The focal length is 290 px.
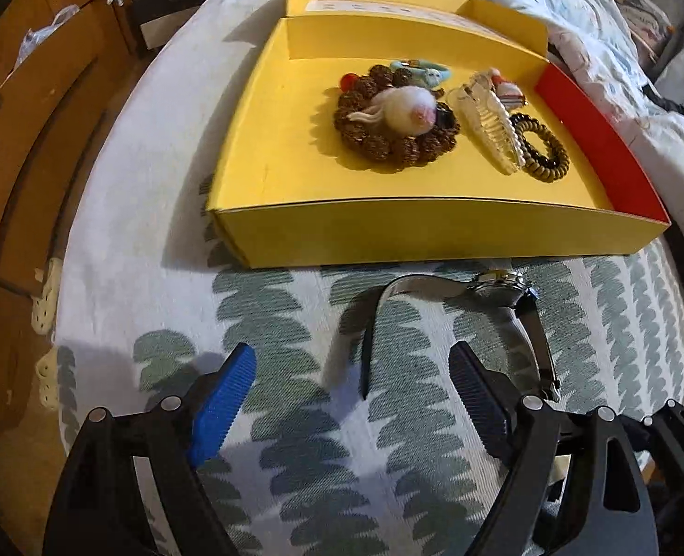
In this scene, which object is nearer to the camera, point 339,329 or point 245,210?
point 245,210

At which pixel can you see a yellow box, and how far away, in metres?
[272, 152], 0.181 metres

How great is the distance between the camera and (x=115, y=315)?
0.14 meters

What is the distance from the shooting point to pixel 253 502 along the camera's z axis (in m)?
0.11

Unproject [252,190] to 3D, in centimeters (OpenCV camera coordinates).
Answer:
(-4.9, -4.7, 14.5)

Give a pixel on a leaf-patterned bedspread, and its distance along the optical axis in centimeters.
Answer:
(128, 227), 16.0 centimeters

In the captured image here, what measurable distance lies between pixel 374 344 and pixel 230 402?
0.279 ft

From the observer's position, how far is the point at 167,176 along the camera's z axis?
0.17 meters

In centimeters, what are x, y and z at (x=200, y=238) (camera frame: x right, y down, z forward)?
(-8.6, -2.3, 15.8)

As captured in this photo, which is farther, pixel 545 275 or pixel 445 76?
pixel 445 76

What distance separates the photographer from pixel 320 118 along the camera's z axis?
19.5 cm

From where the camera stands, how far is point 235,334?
14.3 cm

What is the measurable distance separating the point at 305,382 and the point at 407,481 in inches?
3.15

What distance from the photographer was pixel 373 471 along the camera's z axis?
12.6 cm

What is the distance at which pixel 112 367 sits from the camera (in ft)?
0.43

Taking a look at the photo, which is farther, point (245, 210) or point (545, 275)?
point (545, 275)

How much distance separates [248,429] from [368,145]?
0.18 metres

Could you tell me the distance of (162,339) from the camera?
137 millimetres

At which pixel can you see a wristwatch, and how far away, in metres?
(499, 287), 0.144 metres

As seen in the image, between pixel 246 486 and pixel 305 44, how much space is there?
370 millimetres
